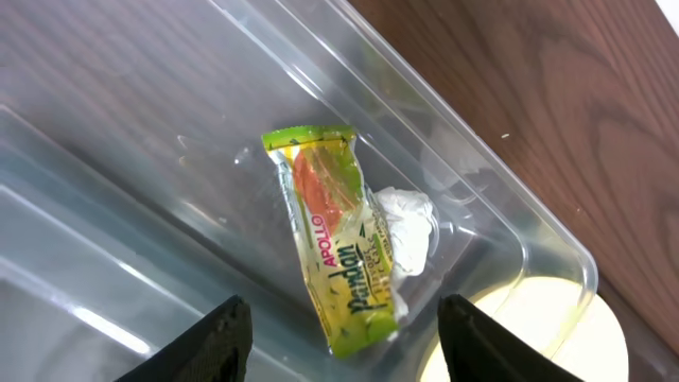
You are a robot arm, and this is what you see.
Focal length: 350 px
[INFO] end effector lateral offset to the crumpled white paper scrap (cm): 4.1 right
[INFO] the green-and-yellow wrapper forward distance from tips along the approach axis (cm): 9.7
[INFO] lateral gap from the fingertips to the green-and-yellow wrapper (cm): 0.4 left
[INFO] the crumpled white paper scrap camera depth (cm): 21.0
